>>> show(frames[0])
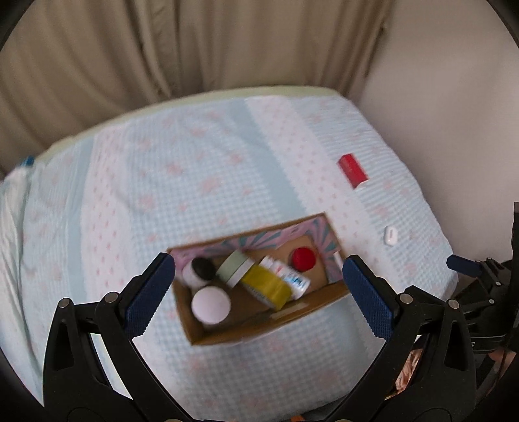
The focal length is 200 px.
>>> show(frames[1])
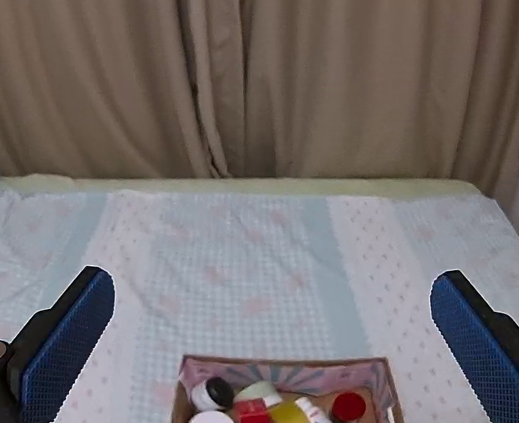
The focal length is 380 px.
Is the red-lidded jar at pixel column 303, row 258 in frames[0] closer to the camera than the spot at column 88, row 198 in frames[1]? yes
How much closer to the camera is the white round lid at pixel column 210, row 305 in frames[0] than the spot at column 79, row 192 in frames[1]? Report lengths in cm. 68.3 centimetres
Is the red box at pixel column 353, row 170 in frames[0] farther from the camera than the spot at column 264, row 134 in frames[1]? no
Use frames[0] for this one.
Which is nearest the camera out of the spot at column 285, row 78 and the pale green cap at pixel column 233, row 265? the pale green cap at pixel column 233, row 265
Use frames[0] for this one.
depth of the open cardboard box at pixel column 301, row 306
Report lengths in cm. roughly 31.5 centimetres
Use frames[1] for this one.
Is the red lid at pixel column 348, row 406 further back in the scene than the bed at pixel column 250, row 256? no
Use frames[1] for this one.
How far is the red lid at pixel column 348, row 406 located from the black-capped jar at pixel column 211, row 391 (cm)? roughly 20.9 centimetres
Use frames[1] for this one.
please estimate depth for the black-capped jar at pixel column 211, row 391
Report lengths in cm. roughly 52.3 centimetres
